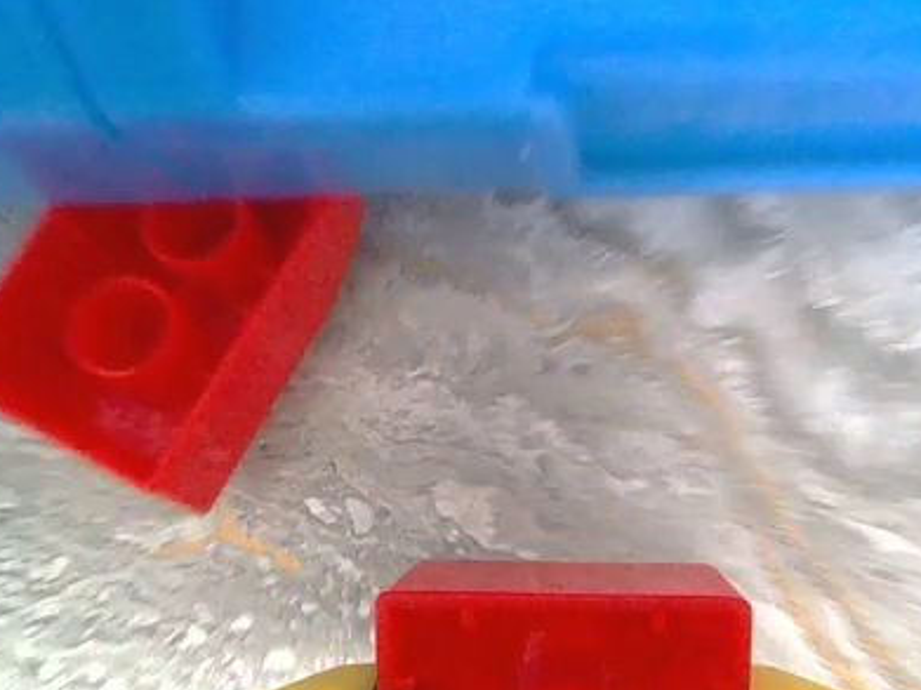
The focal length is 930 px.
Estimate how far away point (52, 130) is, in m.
0.083
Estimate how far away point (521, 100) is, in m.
0.082
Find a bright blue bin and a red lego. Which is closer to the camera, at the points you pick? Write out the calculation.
Bright blue bin: pixel (97, 3), depth: about 7.1 cm
Red lego: pixel (144, 333), depth: about 11.5 cm
Compare the depths: 7.1 < 11.5
Closer to the camera: bright blue bin
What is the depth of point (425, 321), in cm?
13.6
